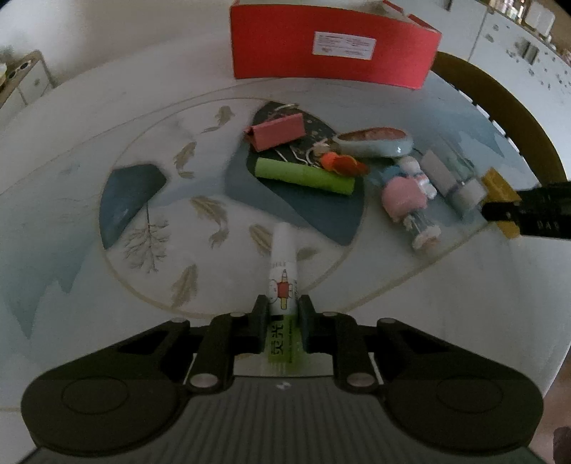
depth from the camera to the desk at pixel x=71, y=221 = 0.188 meters
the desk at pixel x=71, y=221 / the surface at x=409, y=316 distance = 0.288 meters
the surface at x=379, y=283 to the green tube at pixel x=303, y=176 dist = 0.096 meters
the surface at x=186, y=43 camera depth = 0.382 meters
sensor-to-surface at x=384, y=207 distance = 0.191 meters
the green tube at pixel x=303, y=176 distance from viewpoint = 0.198 meters
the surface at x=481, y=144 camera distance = 0.267 meters
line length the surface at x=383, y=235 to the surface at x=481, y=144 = 0.239 meters
